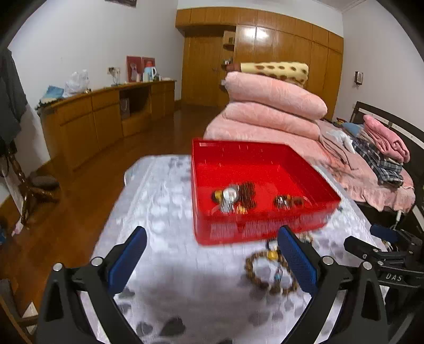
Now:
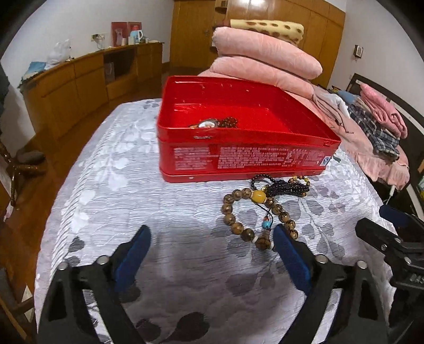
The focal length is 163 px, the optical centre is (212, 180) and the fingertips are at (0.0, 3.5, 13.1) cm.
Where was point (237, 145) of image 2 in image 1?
[257, 220]
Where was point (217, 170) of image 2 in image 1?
[241, 237]
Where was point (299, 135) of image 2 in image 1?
[305, 204]
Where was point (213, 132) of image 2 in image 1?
[240, 216]
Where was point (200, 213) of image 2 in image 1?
[228, 271]
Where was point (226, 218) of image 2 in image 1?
[248, 274]
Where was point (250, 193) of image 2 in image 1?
[265, 254]
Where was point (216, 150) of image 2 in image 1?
[241, 225]
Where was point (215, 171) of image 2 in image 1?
[240, 238]
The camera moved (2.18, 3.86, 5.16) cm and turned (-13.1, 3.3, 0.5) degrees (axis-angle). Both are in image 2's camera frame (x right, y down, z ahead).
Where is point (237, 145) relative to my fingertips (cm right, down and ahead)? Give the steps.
Match in image 1: (257, 220)
Lens distortion: too large to triangulate
Depth ≈ 15.3 cm
Right of the camera ≈ 2.5 cm
Down from the camera ≈ -3.4 cm
Offset = (right, down, depth) - fingertips = (2.5, -3.4, 15.3) - (0.0, 3.5, 13.1) = (2.5, -6.9, 2.2) cm
Would the fingertips close on that exact spot? no
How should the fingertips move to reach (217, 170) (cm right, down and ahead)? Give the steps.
Match in image 1: (241, 237)
Lens distortion: too large to triangulate
Depth ≈ 17.4 cm
Right of the camera = (x - centre x) * depth / focal length = (217 - 212) * 17.4 / 163 = 0.5 cm
Down from the camera = (y - centre y) * depth / focal length = (170 - 180) * 17.4 / 163 = -1.1 cm
Offset = (right, down, depth) - fingertips = (0.5, -1.1, 17.4) - (0.0, 3.5, 13.1) = (0.5, -4.6, 4.3) cm
Would the fingertips close on that exact spot? no
